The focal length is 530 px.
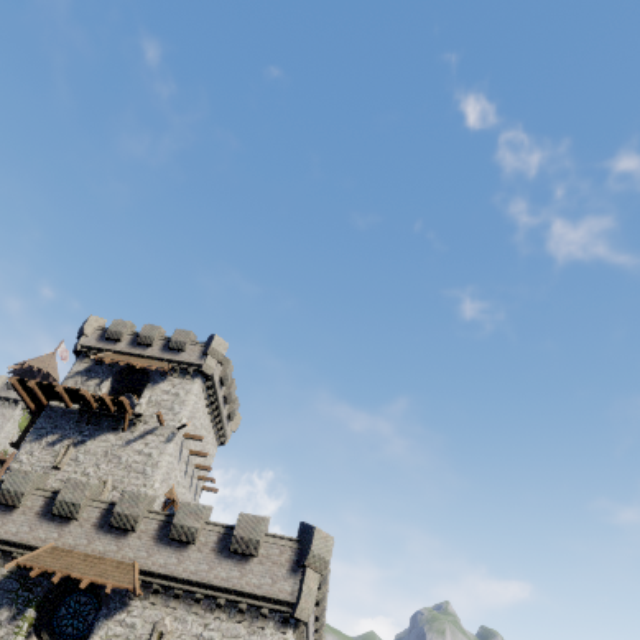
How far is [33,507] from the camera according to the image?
25.2 m

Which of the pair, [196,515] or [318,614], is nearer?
[196,515]

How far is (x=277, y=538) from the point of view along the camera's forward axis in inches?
962

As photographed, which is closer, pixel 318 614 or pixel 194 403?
pixel 318 614

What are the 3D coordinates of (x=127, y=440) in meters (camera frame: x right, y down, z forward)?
(-12.94, 8.26, 34.50)

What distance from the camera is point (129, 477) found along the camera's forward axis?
32.6 m

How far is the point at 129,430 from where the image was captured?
35.0 metres

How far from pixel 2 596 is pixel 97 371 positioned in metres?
18.1

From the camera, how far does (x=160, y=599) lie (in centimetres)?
2273

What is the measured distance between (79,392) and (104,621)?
16.3 m

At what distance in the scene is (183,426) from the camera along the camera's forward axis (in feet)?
114

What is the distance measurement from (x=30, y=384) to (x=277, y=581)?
22462 mm

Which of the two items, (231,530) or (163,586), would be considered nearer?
(163,586)

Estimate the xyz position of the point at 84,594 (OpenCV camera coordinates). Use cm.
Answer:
(-1104, 1298, 2355)

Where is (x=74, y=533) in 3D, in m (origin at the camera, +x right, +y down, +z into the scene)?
(-11.78, 10.39, 24.34)

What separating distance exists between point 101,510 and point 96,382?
14563mm

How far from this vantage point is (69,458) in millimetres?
33507

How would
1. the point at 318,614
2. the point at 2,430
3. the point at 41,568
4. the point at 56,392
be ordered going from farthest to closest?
1. the point at 2,430
2. the point at 56,392
3. the point at 318,614
4. the point at 41,568

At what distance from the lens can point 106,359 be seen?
127 feet

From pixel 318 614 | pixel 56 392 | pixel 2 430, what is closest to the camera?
pixel 318 614

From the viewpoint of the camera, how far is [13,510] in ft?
82.3

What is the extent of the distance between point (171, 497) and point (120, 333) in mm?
13279

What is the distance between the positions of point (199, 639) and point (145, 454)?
1448 cm
